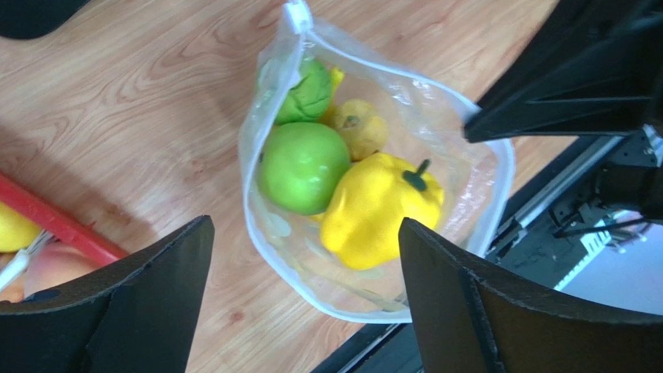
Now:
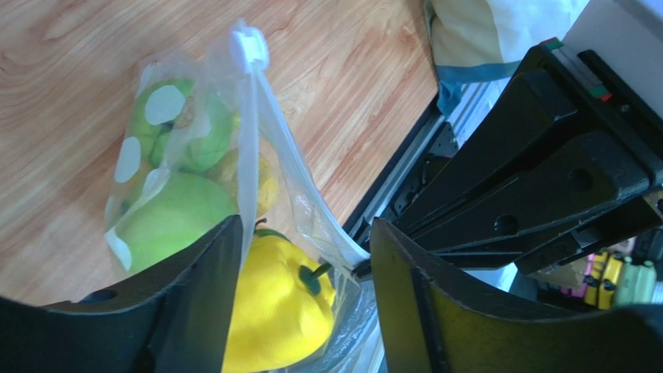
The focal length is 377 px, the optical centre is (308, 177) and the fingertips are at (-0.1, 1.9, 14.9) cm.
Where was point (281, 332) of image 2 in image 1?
[390, 217]
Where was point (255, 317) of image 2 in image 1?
[367, 209]
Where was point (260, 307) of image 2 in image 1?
[369, 200]
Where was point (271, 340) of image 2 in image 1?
[383, 225]
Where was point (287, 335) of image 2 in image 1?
[395, 218]
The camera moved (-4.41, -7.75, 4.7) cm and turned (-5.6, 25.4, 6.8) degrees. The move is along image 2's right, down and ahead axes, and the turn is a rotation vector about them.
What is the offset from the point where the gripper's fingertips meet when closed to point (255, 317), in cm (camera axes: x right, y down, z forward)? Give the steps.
Match in image 1: (367, 209)
Lens distortion: small
Without the rotation = (367, 209) rotated by (5.6, -25.4, -6.8) degrees = (198, 175)
Disparity in y = 175 - 317 = -142 px
Pixels from centre = 175 - 177 = -2 px
Depth = (focal length × move down - pixels from centre × move ahead) / disparity = (377 × (-7.75) - (-2) × 4.7) / (-142) = (-2921.75 - (-9.4)) / (-142) = -2912.35 / (-142) = 20.5 cm
Right of the camera = (x - centre x) × depth / focal length = (255 - 308) × 20.5 / 377 = -2.9 cm
Down from the camera = (y - centre y) × depth / focal length = (317 - 177) × 20.5 / 377 = 7.6 cm
Offset = (right, down, depth) - fingertips = (-2.9, 7.6, 20.5) - (-0.1, 1.9, 14.9) = (-2.8, 5.7, 5.6) cm
Between the fingers? no
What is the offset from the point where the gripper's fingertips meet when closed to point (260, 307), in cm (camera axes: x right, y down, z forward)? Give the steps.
Match in image 1: (369, 200)
Lens distortion: small
Without the rotation = (369, 200) rotated by (5.6, -25.4, -6.8) degrees = (199, 165)
Disparity in y = 165 - 307 = -142 px
Pixels from centre = 165 - 177 = -12 px
Depth = (focal length × move down - pixels from centre × move ahead) / disparity = (377 × (-7.75) - (-12) × 4.7) / (-142) = (-2921.75 - (-56.4)) / (-142) = -2865.35 / (-142) = 20.2 cm
Right of the camera = (x - centre x) × depth / focal length = (260 - 308) × 20.2 / 377 = -2.6 cm
Down from the camera = (y - centre y) × depth / focal length = (307 - 177) × 20.2 / 377 = 7.0 cm
Offset = (right, down, depth) - fingertips = (-2.6, 7.0, 20.2) - (-0.1, 1.9, 14.9) = (-2.5, 5.1, 5.3) cm
Between the fingers? no
